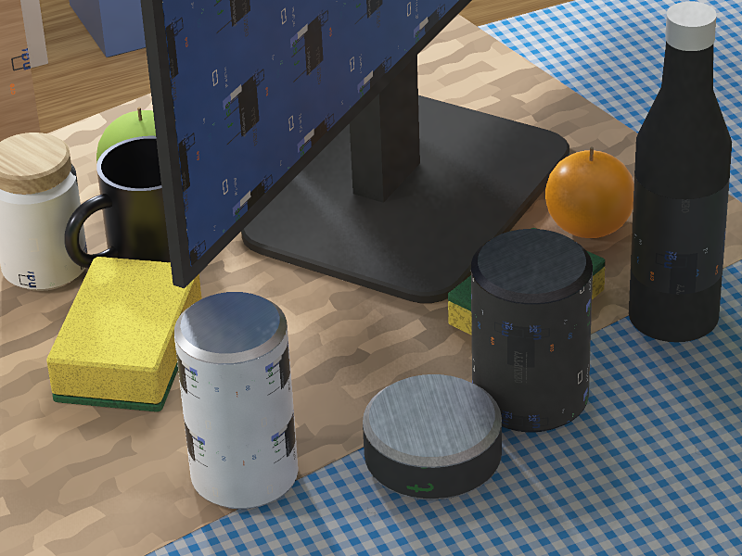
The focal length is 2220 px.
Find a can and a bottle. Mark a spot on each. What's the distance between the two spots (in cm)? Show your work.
Can: at (532, 327), depth ≈ 133.2 cm
Bottle: at (681, 189), depth ≈ 138.0 cm
Gap in the image plane ≈ 12.8 cm
Depth gap = 138.0 - 133.2 = 4.8 cm
Total distance = √(gap in the image plane² + depth gap²) = √(12.8² + 4.8²) = 13.7 cm
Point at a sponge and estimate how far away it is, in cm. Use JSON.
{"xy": [121, 336], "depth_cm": 142.2}
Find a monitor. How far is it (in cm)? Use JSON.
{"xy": [289, 102], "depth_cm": 138.5}
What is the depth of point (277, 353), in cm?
128.2
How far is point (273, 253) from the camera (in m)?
1.537
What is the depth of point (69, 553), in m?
1.317
